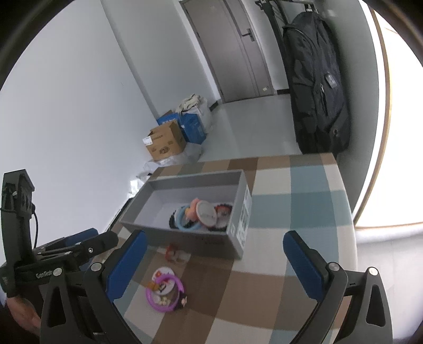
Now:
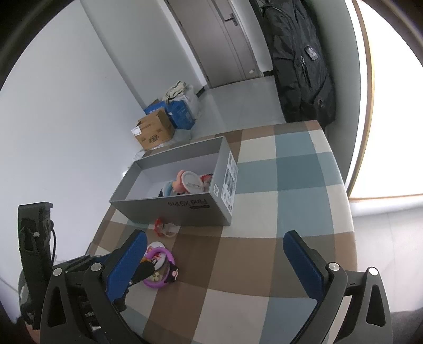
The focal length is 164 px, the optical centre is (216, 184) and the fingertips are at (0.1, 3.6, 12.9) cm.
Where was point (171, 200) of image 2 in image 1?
[187, 235]
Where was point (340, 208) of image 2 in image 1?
[347, 249]
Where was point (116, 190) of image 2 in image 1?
[127, 211]
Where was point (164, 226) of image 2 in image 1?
[175, 253]
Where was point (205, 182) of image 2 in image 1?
[219, 213]
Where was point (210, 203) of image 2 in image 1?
[225, 241]
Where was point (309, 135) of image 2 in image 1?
[324, 170]
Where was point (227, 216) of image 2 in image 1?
[239, 251]
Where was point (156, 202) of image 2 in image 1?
[171, 233]
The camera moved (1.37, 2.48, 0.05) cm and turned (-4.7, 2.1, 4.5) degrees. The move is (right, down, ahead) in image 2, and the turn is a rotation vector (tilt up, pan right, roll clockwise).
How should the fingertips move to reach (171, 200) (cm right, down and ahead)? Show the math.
In image 1: (187, 235)
Lens distortion: too large to triangulate
Depth ≈ 16.9 cm
Right of the camera ≈ -4.7 cm
Down from the camera ≈ 1.8 cm
From the fingertips = (right, down, depth) − fingertips = (-4.7, 1.8, 16.9) − (0.1, 3.6, 12.9) = (-4.8, -1.8, 4.0) cm
Would the fingertips close on that exact spot? no
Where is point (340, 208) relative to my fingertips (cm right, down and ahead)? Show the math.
In image 1: (347, 249)
Lens distortion: too large to triangulate
Depth ≈ 14.1 cm
Right of the camera ≈ 13.7 cm
Down from the camera ≈ 2.6 cm
From the fingertips = (right, down, depth) − fingertips = (13.7, 2.6, 14.1) − (0.1, 3.6, 12.9) = (13.6, -1.0, 1.2) cm
Would the fingertips close on that exact spot? no
